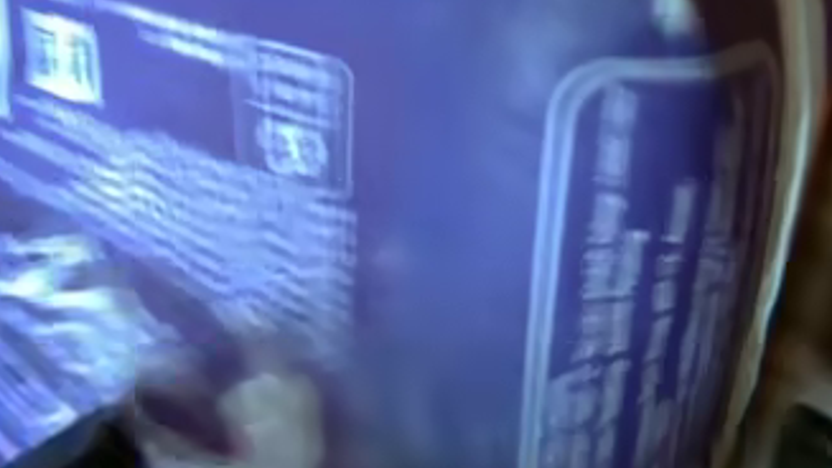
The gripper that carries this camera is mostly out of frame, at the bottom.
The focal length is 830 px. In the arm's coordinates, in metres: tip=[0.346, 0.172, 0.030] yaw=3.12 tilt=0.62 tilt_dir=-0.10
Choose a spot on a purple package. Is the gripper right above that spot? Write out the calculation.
Purple package: at (334, 176)
Where the gripper would land: (600, 303)
Error right in the image ~ -0.005 m
Error up in the image ~ 0.038 m
Image right, in the arm's axes = (cos(yaw), sin(yaw)) = (cos(3.12), sin(3.12)) = (-1.000, 0.022)
Image up, in the arm's axes = (-sin(yaw), cos(yaw)) = (-0.022, -1.000)
Move = error right * image right + error up * image up = -0.005 * (-1.000, 0.022) + 0.038 * (-0.022, -1.000) = (0.004, -0.038) m
New position = tip + move = (0.346, 0.172) + (0.004, -0.038) = (0.350, 0.134) m
Distance to move = sqrt(0.004**2 + (-0.038)**2) = 0.038 m
Lined up (within 0.02 m)? 0.038 >= 0.02, so no
